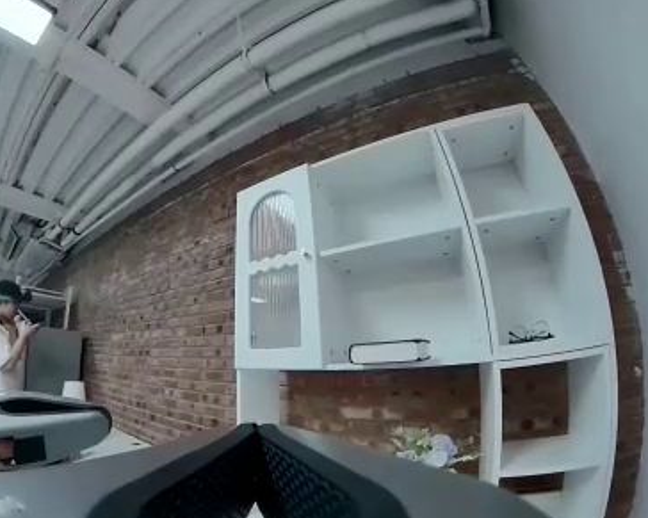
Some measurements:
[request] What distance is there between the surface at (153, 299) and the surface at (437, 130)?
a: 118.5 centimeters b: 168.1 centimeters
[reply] b
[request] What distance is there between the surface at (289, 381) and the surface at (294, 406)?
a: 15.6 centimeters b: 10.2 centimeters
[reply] b
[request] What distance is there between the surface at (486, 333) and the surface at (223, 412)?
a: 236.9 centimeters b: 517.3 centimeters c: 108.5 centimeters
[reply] c
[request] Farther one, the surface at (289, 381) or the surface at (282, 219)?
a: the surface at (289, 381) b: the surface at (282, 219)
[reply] a
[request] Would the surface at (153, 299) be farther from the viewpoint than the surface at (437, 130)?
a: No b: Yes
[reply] b
